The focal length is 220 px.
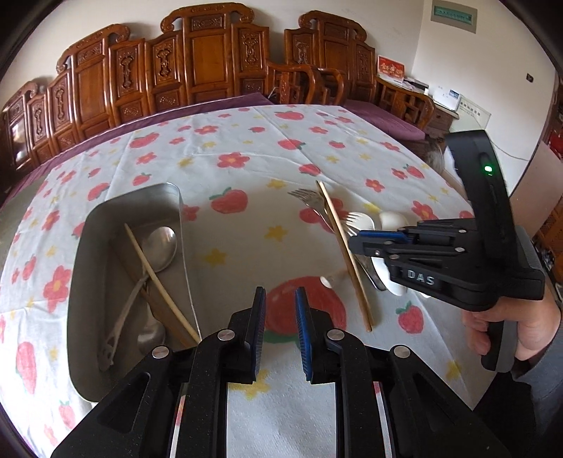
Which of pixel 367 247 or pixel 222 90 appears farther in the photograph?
pixel 222 90

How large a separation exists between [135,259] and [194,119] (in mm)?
442

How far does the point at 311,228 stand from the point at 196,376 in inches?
8.53

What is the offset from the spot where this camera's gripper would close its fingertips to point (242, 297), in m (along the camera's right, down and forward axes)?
(-0.035, 0.018, 0.062)

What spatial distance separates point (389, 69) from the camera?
1.114 m

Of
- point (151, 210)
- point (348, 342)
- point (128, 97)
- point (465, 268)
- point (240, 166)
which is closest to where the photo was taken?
point (348, 342)

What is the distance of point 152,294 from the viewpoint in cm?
18.2

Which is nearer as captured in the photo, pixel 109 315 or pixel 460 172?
pixel 460 172

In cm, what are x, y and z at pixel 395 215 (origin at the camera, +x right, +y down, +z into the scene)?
(14.7, -3.2, 24.9)

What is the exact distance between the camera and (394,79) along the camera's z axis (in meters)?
1.166

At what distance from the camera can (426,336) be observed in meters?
0.171

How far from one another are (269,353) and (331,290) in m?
0.085

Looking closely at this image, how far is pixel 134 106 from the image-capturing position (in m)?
0.808

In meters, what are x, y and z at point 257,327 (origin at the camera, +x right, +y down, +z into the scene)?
(-0.010, 0.037, 0.085)

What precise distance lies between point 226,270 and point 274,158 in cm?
22.7

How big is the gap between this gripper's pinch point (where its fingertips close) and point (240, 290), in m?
0.078

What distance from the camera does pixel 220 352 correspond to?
0.222ft

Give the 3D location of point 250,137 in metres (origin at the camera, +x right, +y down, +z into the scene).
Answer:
(-0.062, -0.206, 0.402)

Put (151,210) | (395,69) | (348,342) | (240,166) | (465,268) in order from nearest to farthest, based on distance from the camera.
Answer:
(348,342) → (465,268) → (151,210) → (240,166) → (395,69)

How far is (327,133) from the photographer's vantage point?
17.65 inches

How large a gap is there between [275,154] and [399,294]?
29.4 centimetres

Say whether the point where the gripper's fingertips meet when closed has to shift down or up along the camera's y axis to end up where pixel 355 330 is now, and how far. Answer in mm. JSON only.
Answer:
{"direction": "down", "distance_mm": 48}

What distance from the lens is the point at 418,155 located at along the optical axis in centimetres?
104.4

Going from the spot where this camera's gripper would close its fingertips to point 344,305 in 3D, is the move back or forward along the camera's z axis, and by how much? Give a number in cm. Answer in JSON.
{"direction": "forward", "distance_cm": 6.3}

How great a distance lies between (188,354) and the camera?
0.073 m

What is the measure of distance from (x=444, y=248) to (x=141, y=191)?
0.293m

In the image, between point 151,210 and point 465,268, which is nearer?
point 465,268
